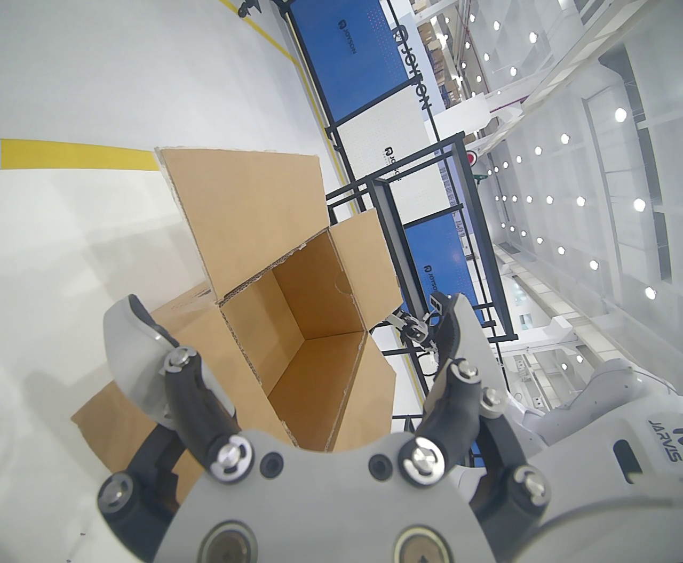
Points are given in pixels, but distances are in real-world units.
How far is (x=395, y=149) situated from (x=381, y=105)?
0.49 meters

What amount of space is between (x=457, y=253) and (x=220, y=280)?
121.12 inches

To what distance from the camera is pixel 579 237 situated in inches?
166.09

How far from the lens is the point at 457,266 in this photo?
2887mm

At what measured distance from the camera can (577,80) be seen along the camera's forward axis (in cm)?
329.4

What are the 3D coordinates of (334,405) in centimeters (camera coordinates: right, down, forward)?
(1.1, 17.2, 36.5)

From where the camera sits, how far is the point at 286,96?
238.6 cm

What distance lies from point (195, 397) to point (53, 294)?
0.939 ft

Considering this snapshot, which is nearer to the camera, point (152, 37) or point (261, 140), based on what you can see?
point (152, 37)

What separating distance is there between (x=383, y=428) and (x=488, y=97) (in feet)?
17.26

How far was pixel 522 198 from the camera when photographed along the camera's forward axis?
17.255 ft

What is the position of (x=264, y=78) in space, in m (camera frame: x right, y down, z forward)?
(-0.529, -1.770, 2.095)

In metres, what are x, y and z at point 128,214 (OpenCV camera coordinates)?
(-0.256, -0.093, 0.319)

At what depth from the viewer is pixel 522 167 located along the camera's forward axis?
16.215 ft

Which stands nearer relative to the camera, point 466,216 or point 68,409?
point 68,409

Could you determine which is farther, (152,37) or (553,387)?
(553,387)

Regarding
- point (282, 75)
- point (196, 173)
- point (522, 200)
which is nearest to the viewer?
point (196, 173)

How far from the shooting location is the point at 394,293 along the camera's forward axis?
54.9 cm

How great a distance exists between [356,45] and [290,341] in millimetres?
3503

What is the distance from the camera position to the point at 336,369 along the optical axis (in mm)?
444

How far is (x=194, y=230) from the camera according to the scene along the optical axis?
0.19 meters

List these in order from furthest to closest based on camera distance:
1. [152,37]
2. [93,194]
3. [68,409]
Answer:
1. [152,37]
2. [93,194]
3. [68,409]

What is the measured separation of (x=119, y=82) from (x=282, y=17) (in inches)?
119.81
